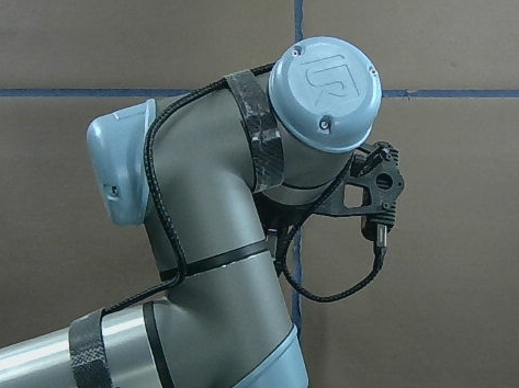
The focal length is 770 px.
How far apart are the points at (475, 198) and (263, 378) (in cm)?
43.9
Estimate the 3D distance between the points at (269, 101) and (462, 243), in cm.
39.9
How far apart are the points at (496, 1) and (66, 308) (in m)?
0.616
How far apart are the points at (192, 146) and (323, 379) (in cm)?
38.1
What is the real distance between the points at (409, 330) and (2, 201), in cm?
46.7
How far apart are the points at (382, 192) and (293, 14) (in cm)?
35.6
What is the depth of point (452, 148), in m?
0.880
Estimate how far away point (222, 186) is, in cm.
49.4
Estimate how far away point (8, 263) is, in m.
0.825
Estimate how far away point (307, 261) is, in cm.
82.8
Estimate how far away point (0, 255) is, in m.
0.826
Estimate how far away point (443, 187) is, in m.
0.857
